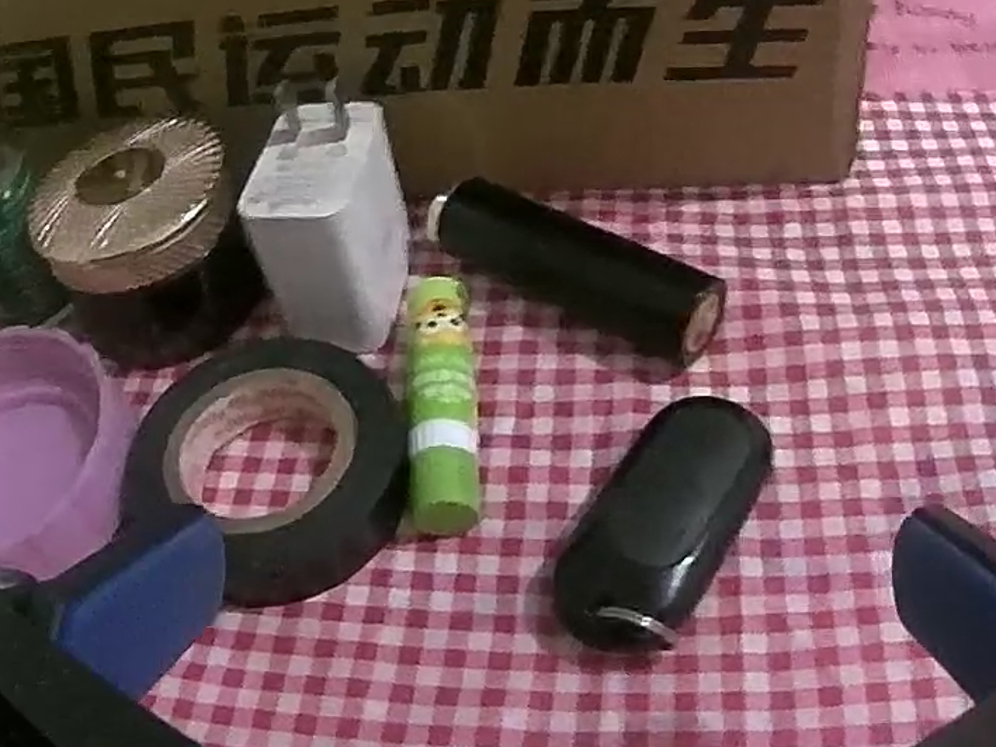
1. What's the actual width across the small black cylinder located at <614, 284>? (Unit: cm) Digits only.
2.1
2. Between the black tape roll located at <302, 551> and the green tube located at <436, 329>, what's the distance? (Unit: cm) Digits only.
6.3
